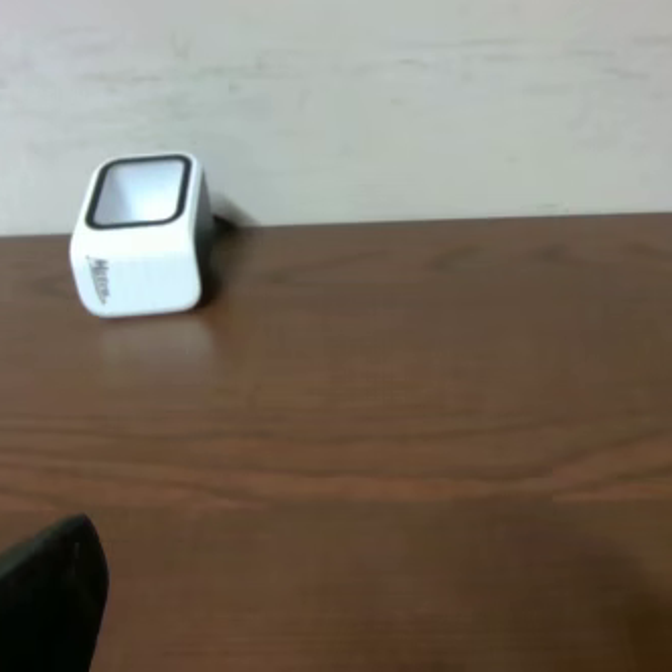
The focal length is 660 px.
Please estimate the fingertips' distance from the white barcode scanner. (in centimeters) 42.5 cm
